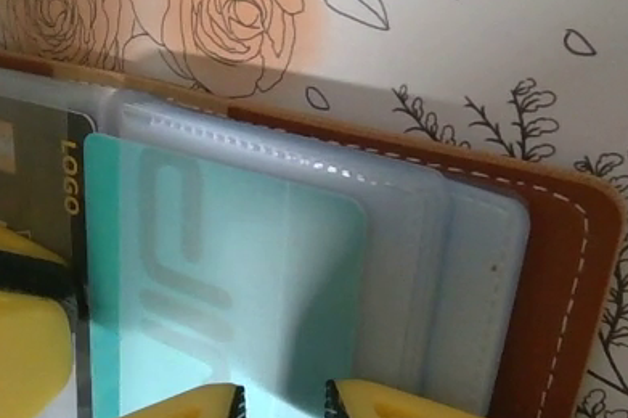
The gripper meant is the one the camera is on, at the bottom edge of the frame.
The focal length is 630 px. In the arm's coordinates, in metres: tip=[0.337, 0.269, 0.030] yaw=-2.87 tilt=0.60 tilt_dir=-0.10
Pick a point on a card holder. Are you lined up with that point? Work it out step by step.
Card holder: pixel (561, 301)
Going straight down, the gripper lands at: (302, 396)
Error right in the image: about 0.034 m
Error up in the image: about 0.020 m
Image right, in the arm's axes = (cos(yaw), sin(yaw)) = (cos(-2.87), sin(-2.87)) = (-0.963, -0.268)
Image up, in the arm's axes = (-sin(yaw), cos(yaw)) = (0.268, -0.963)
Move = error right * image right + error up * image up = 0.034 * (-0.963, -0.268) + 0.020 * (0.268, -0.963) = (-0.027, -0.028) m
New position = tip + move = (0.337, 0.269) + (-0.027, -0.028) = (0.310, 0.241) m
Length of the move = sqrt((-0.027)^2 + (-0.028)^2) = 0.039 m
Lined up (within 0.02 m)? 0.039 >= 0.02, so no
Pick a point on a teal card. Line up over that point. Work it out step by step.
Teal card: pixel (230, 270)
Going straight down, the gripper lands at: (302, 396)
Error right in the image: about -0.014 m
Error up in the image: about 0.018 m
Image right, in the arm's axes = (cos(yaw), sin(yaw)) = (cos(-2.87), sin(-2.87)) = (-0.963, -0.268)
Image up, in the arm's axes = (-sin(yaw), cos(yaw)) = (0.268, -0.963)
Move = error right * image right + error up * image up = -0.014 * (-0.963, -0.268) + 0.018 * (0.268, -0.963) = (0.018, -0.014) m
New position = tip + move = (0.337, 0.269) + (0.018, -0.014) = (0.355, 0.255) m
Length of the move = sqrt(0.018^2 + (-0.014)^2) = 0.023 m
Lined up before the move (within 0.02 m)? 0.023 >= 0.02, so no
